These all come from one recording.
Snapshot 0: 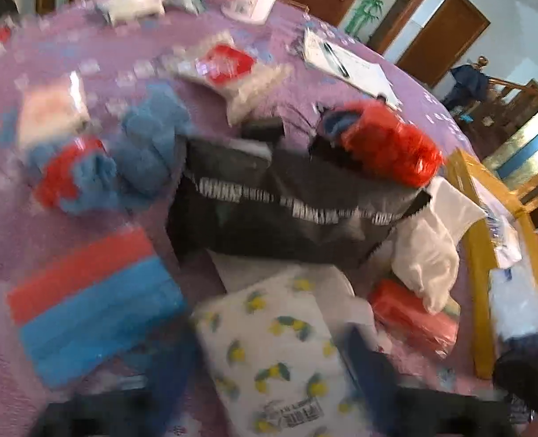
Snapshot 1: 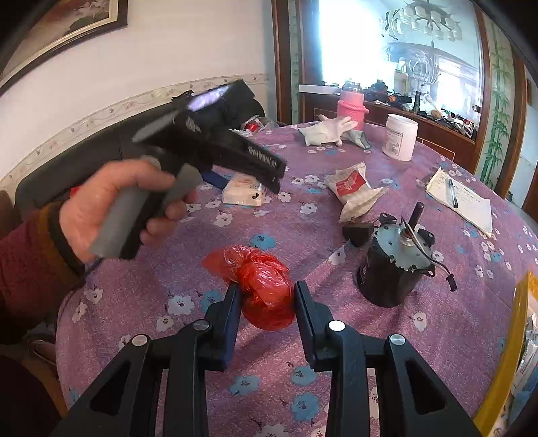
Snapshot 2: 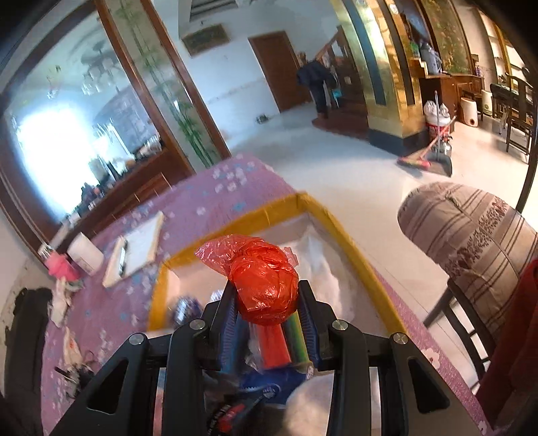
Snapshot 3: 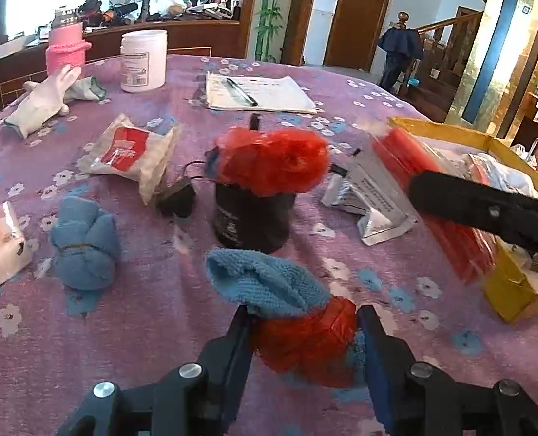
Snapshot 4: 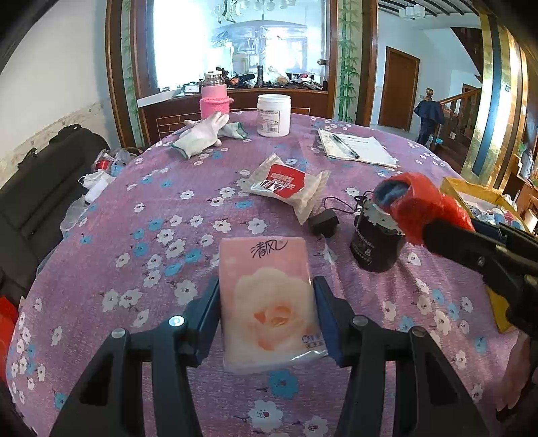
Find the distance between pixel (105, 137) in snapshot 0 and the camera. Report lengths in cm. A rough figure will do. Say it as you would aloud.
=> Seventeen centimetres.
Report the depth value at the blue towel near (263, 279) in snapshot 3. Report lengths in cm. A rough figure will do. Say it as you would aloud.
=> Eleven centimetres.
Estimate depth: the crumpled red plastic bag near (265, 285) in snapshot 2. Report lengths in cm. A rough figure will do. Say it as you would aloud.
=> Ten centimetres.
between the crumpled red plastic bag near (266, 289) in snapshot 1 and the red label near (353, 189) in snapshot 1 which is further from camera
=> The red label.
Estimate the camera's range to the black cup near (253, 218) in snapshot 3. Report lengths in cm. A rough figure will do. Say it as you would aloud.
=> Nineteen centimetres.
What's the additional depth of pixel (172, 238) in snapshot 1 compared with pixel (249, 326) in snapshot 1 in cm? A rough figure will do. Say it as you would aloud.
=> Eight centimetres.
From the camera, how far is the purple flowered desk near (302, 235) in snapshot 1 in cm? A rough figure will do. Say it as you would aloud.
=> Twenty-three centimetres.
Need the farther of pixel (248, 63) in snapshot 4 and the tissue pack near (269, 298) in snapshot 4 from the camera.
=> Pixel (248, 63) in snapshot 4.
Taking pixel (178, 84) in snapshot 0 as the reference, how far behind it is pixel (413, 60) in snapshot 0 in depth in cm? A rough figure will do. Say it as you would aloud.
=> Three hundred fifty-two centimetres.
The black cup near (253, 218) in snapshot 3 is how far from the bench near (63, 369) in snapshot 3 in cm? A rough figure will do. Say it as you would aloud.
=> Fifteen centimetres.
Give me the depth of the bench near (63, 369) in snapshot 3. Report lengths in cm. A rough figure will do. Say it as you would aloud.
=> Twelve centimetres.
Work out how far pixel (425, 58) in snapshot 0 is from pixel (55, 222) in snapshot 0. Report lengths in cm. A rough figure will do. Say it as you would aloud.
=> Five hundred thirty-eight centimetres.
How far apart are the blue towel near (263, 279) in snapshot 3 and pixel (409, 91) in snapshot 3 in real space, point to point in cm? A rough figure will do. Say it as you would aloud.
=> Three hundred sixty-two centimetres.
